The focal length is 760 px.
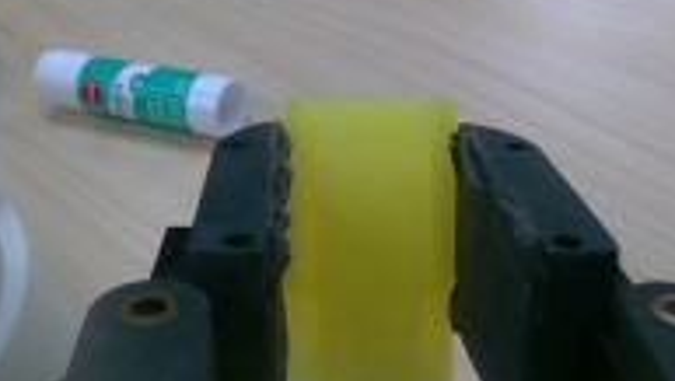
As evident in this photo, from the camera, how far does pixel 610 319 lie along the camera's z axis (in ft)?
0.251

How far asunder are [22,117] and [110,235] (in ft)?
0.330

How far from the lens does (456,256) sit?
9.9 cm

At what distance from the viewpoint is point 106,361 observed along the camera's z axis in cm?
6.3

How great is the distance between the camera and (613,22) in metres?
0.328

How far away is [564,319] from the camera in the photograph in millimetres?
77

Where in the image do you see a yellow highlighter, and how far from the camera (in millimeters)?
[368,232], 98 millimeters

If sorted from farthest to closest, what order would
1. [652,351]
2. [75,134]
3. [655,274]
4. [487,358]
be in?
1. [75,134]
2. [655,274]
3. [487,358]
4. [652,351]

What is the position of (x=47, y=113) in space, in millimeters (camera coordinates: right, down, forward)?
(-134, -36, 343)

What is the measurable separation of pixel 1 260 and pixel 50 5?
30.4cm

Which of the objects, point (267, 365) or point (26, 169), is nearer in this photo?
point (267, 365)

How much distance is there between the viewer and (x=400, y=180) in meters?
0.098

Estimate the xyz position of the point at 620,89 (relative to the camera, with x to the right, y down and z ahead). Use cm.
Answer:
(10.9, -4.0, 29.7)

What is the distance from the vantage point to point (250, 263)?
7.5 centimetres

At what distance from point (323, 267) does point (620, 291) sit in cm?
3.6

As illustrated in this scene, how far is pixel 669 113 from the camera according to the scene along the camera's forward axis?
28.4cm

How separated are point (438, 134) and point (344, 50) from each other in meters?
0.249

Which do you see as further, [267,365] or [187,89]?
[187,89]
